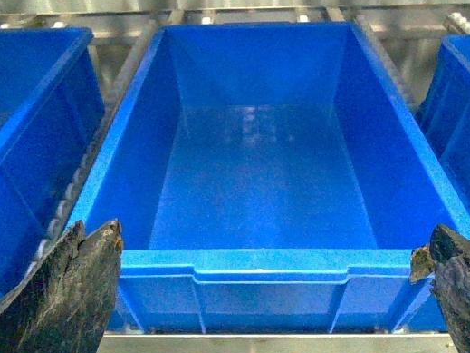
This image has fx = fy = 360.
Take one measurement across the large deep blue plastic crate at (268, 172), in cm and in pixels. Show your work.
Physical size ~ 36.4 cm
Edges: (87, 181), (446, 176)
Size in the image = sqrt((446 - 87)**2 + (181 - 176)**2) = 359 px
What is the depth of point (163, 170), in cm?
61.7
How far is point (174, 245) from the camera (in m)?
0.516
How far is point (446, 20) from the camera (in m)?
0.960
